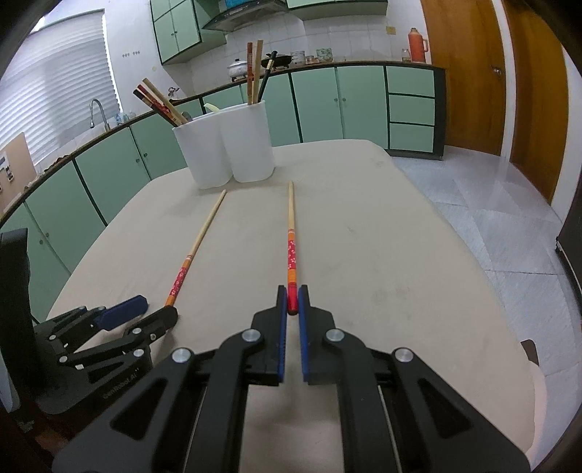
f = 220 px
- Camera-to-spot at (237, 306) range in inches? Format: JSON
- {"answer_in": 6.6}
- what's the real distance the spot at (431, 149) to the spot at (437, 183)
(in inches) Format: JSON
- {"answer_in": 16.9}
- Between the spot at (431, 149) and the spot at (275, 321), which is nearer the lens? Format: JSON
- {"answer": "spot at (275, 321)"}
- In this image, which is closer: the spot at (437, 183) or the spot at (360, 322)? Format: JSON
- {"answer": "spot at (360, 322)"}
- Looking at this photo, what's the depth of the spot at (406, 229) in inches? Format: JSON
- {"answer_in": 7.9}
